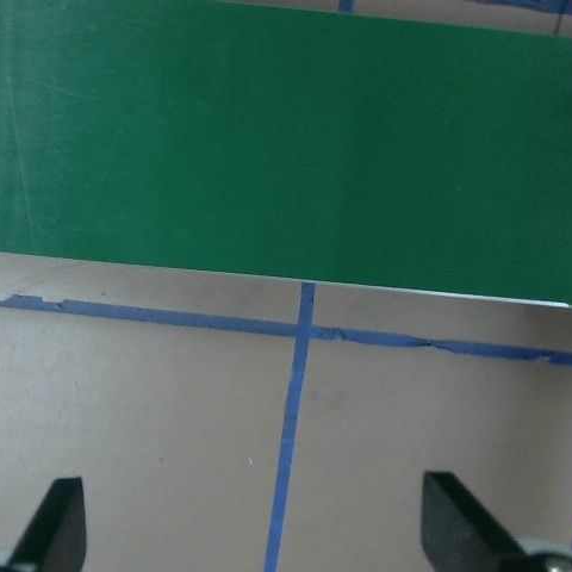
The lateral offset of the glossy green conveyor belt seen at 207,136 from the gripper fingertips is thirteen millimetres to the left.
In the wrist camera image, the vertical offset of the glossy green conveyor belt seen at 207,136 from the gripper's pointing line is one hundred twenty-nine millimetres up.
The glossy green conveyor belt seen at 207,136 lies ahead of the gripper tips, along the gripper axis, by one hundred sixty-three millimetres.
